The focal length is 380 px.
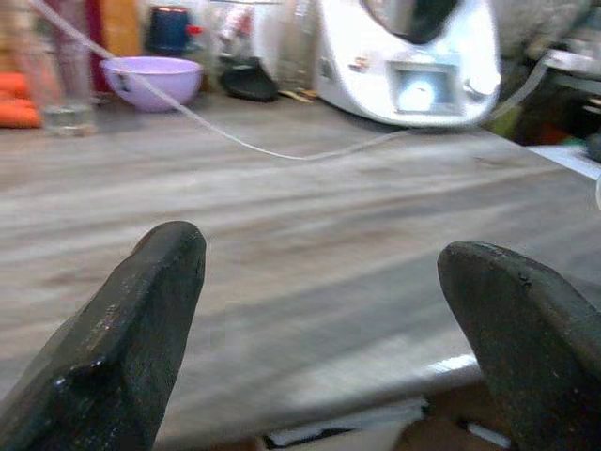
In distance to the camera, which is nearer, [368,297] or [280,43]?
[368,297]

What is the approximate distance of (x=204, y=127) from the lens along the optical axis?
0.52m

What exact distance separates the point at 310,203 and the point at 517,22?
72.0cm

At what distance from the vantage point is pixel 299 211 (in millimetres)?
343

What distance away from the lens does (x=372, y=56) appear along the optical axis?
56.5cm

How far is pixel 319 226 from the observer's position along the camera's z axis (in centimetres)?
32.3

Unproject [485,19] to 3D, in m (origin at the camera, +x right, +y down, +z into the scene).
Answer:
(0.295, -0.334, 0.626)

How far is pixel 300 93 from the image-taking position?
72.0 centimetres

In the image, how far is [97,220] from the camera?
1.009 feet

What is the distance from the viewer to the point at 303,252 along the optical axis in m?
0.29

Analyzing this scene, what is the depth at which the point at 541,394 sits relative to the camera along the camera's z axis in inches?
2.67

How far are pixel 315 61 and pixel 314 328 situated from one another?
573 millimetres

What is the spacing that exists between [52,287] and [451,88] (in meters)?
0.57

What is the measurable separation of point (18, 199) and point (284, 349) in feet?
0.90

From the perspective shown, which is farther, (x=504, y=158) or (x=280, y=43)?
(x=280, y=43)

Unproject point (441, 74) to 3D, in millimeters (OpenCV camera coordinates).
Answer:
(210, -229, 590)

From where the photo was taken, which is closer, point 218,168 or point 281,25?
point 218,168
